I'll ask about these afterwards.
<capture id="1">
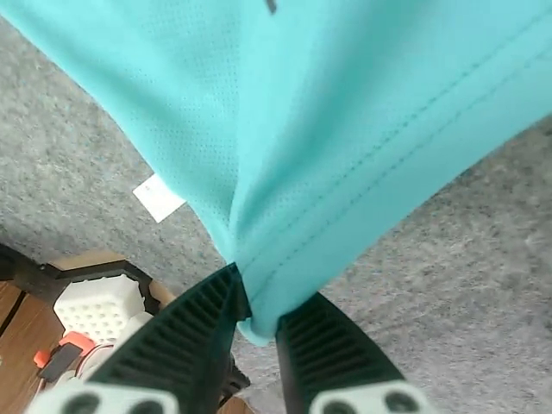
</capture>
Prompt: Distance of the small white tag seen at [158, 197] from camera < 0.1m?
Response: No

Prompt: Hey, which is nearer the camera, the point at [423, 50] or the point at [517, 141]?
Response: The point at [423, 50]

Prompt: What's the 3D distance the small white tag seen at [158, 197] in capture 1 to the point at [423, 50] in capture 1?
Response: 0.118m

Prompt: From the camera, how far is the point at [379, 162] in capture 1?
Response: 0.104m

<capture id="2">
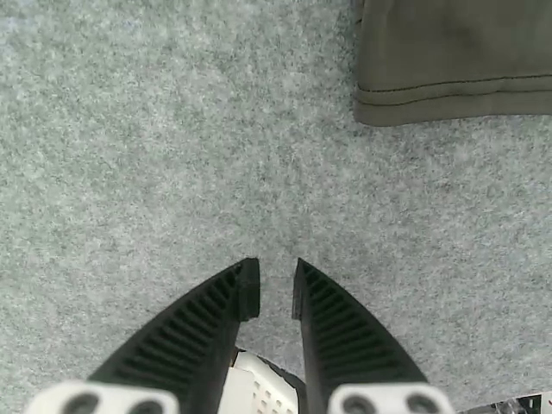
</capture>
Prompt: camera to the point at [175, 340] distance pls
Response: 0.092m

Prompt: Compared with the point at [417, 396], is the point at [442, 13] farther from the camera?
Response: Yes

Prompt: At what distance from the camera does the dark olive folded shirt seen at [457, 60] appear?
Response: 0.181m

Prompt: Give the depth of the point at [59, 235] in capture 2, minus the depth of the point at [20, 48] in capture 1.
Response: 0.102m

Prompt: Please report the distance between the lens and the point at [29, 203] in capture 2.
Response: 0.228m

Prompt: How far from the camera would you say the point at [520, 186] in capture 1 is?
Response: 0.123m

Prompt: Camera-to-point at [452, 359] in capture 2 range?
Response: 0.266m

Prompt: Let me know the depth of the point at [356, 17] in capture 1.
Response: 0.090m

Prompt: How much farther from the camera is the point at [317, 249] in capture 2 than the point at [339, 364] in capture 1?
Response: 0.148m

